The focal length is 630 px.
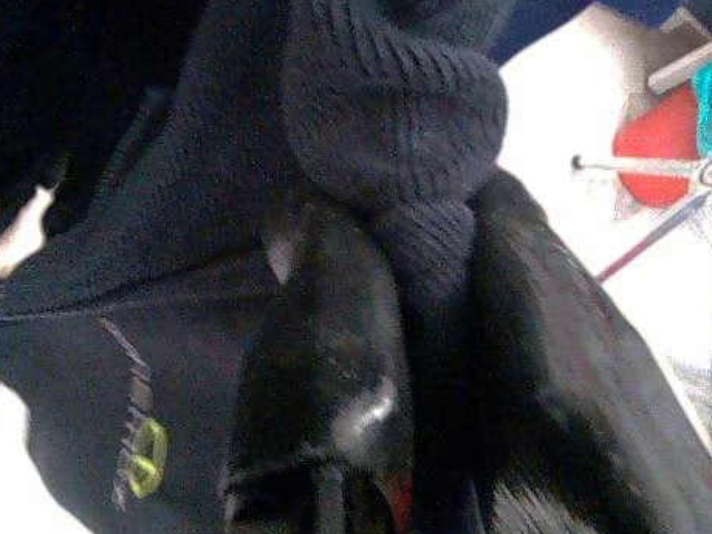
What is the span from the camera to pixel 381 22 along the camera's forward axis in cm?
6.5

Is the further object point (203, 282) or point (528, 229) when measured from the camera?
point (203, 282)

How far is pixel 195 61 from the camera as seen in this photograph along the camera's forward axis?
0.321ft

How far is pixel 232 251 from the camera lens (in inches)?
4.29

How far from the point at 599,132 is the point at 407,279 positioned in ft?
3.712

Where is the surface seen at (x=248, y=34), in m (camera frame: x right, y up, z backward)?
(-0.016, 0.036, -0.091)

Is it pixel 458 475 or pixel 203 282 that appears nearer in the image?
pixel 458 475

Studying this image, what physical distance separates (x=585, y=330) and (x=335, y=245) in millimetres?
26

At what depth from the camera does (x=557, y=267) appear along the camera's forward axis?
65 mm

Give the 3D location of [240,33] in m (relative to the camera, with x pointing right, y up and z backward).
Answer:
(-0.018, 0.036, -0.092)

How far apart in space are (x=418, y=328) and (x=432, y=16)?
0.034 meters

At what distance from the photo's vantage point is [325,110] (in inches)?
2.82

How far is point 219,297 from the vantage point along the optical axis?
0.117m

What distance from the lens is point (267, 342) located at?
2.39 inches

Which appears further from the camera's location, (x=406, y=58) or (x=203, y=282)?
(x=203, y=282)

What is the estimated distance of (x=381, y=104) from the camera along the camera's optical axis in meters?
0.068

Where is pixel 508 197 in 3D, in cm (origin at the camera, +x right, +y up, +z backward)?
(1.8, 0.8, -7.5)

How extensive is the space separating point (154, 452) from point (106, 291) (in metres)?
0.070

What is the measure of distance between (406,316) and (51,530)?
0.740m

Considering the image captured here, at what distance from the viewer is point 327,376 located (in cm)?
5.6
